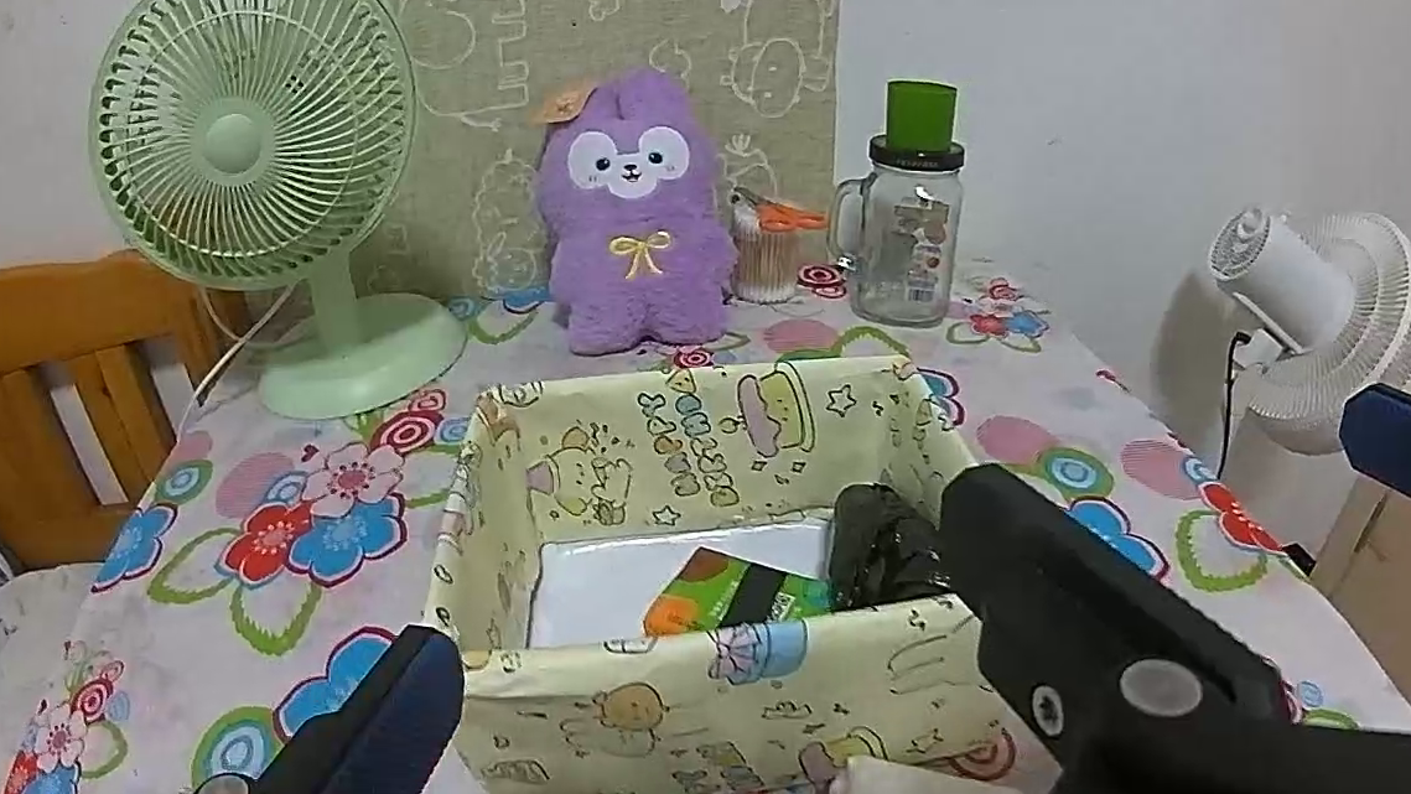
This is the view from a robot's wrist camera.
### I need the green desk fan at 254,146 at the purple plush at 638,221. Do I move it left or right in the picture?
right

### Would the purple plush at 638,221 be too wide for fingers opened to 30 centimeters? Write 1 for yes and 0 for no.
0

### Relative to the green desk fan at 254,146, which way is the cotton-swab tub at 768,258 in the photo: right or left?
right

### Does the green desk fan at 254,146 appear to the left or to the right of the green-orange packet at 731,592 in the frame?
left

